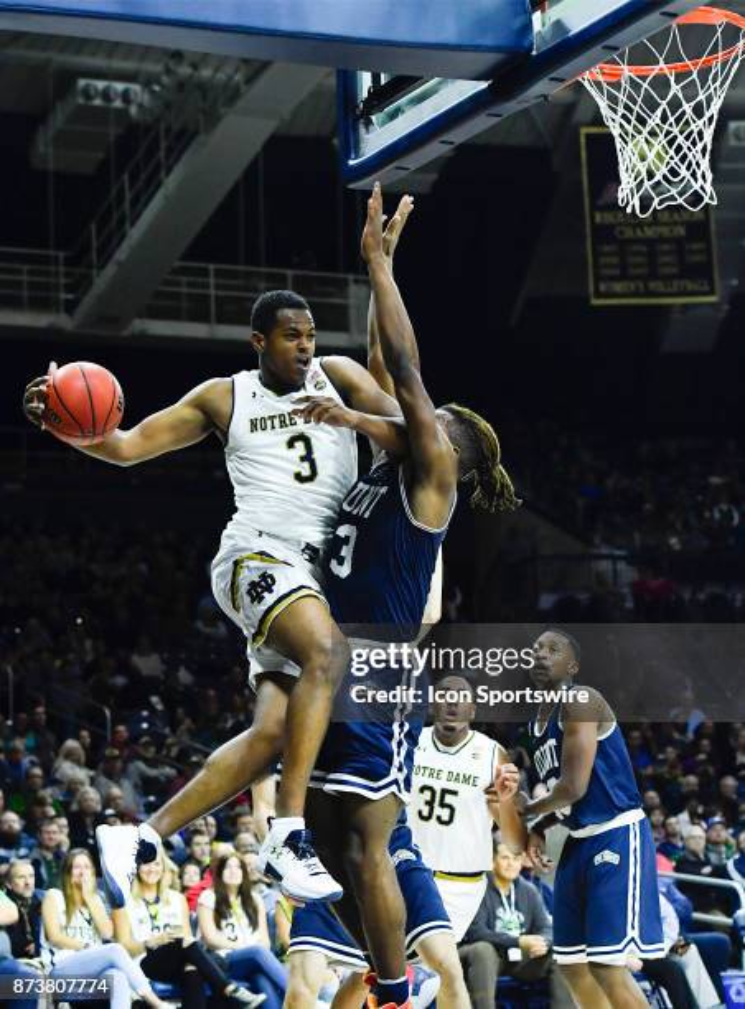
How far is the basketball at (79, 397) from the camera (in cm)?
543.0
